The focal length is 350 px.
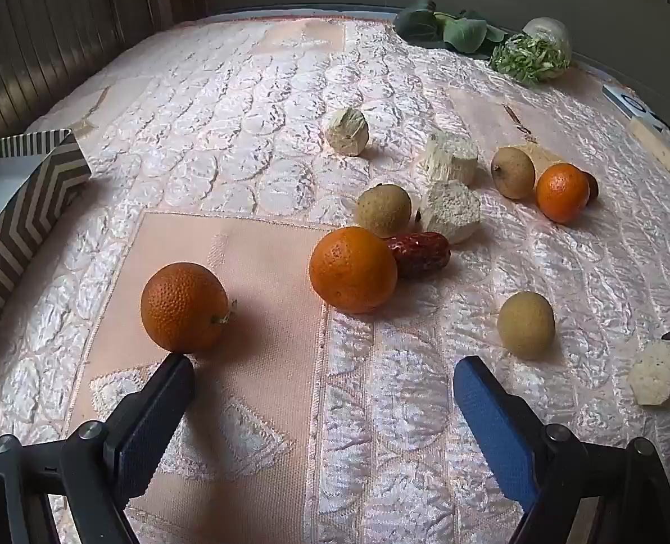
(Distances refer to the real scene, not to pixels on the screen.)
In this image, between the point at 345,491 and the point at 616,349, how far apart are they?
13.4 centimetres

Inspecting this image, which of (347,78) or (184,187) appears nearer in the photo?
(184,187)

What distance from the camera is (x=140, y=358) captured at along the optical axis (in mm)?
115

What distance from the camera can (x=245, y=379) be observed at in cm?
11.3

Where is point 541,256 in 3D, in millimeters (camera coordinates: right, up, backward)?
(102, 8, -150)

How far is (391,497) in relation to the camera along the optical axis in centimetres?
9.1

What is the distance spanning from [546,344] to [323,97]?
222 mm

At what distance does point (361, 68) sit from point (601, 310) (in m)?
0.27

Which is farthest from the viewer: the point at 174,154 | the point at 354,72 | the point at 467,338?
the point at 354,72

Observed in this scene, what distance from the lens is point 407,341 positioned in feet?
0.41

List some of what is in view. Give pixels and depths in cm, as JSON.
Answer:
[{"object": "orange", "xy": [184, 306], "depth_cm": 10.0}]

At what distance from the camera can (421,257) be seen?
0.13 metres

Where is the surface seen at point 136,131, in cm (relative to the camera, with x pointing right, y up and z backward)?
(-14.8, 10.6, -21.3)

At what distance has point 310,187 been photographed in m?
0.17

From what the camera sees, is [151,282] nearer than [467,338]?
Yes

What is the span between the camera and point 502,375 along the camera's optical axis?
0.380 feet

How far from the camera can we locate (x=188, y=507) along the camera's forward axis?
0.09 m

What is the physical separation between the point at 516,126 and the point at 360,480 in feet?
0.86
